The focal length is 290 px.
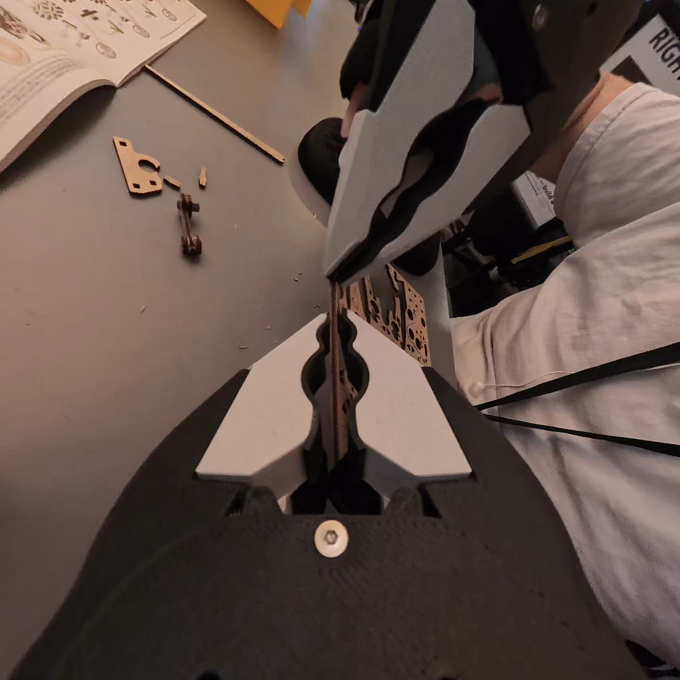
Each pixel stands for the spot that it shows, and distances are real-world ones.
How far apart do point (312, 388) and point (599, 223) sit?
399mm

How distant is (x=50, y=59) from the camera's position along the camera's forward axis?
0.481 ft

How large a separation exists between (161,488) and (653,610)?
0.34 m

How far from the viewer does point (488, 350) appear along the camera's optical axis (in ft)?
1.11

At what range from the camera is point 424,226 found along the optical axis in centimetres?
12.8

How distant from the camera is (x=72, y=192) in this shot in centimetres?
14.5

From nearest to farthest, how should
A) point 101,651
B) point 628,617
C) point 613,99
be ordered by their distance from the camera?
point 101,651 < point 628,617 < point 613,99

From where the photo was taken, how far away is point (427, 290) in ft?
1.04

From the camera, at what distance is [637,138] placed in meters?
0.27

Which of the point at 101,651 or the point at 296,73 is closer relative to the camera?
the point at 101,651

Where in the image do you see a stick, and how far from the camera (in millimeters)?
[217,114], 218 millimeters

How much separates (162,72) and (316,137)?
121 millimetres

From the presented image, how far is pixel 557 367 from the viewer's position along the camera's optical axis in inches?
10.84

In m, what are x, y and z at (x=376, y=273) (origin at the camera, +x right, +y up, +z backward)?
(0.034, 0.062, -0.269)

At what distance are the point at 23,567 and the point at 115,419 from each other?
2.02 inches

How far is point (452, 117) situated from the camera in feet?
0.40

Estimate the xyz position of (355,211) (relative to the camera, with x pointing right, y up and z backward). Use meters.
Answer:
(0.006, 0.053, -0.117)

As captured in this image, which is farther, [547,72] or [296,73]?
[296,73]
